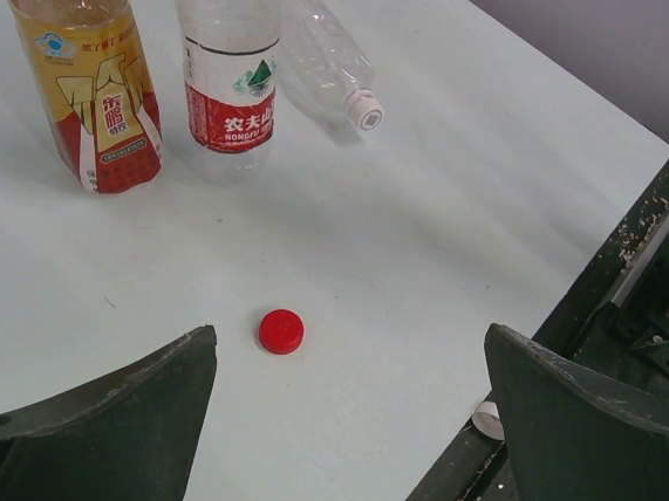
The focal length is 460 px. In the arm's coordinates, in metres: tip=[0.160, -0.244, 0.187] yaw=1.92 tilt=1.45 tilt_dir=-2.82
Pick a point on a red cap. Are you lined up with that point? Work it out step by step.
Red cap: at (280, 331)
Going straight down, the gripper lands at: (292, 455)
Error right in the picture ≈ -0.015 m
Error up in the picture ≈ 0.081 m
Picture right, in the arm's axes = (cos(yaw), sin(yaw)) = (cos(1.92), sin(1.92)) = (-0.342, 0.940)
Picture up, in the arm's axes = (-sin(yaw), cos(yaw)) = (-0.940, -0.342)
Move = error right × picture right + error up × picture up = -0.015 × (-0.342, 0.940) + 0.081 × (-0.940, -0.342) = (-0.071, -0.042) m
Goal = tip + move = (0.160, -0.244) + (-0.071, -0.042) = (0.089, -0.286) m
Distance to move = √((-0.071)² + (-0.042)²) = 0.082 m
Lined up (within 0.02 m)? 0.082 ≥ 0.02, so no
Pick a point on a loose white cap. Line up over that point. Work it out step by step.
Loose white cap: at (487, 419)
Going straight down, the gripper lands at: (292, 455)
Error right in the picture ≈ 0.140 m
Error up in the picture ≈ 0.030 m
Picture right, in the arm's axes = (cos(yaw), sin(yaw)) = (cos(1.92), sin(1.92)) = (-0.342, 0.940)
Picture up, in the arm's axes = (-sin(yaw), cos(yaw)) = (-0.940, -0.342)
Move = error right × picture right + error up × picture up = 0.140 × (-0.342, 0.940) + 0.030 × (-0.940, -0.342) = (-0.076, 0.121) m
Goal = tip + move = (0.160, -0.244) + (-0.076, 0.121) = (0.084, -0.123) m
Distance to move = √((-0.076)² + 0.121²) = 0.143 m
Already lined up (within 0.02 m)? 0.143 ≥ 0.02, so no
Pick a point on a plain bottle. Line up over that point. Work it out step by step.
Plain bottle: at (323, 53)
Going straight down, the gripper lands at: (292, 455)
Error right in the picture ≈ 0.001 m
Error up in the picture ≈ 0.394 m
Picture right, in the arm's axes = (cos(yaw), sin(yaw)) = (cos(1.92), sin(1.92)) = (-0.342, 0.940)
Picture up, in the arm's axes = (-sin(yaw), cos(yaw)) = (-0.940, -0.342)
Move = error right × picture right + error up × picture up = 0.001 × (-0.342, 0.940) + 0.394 × (-0.940, -0.342) = (-0.371, -0.134) m
Goal = tip + move = (0.160, -0.244) + (-0.371, -0.134) = (-0.211, -0.378) m
Distance to move = √((-0.371)² + (-0.134)²) = 0.394 m
Already lined up (within 0.02 m)? 0.394 ≥ 0.02, so no
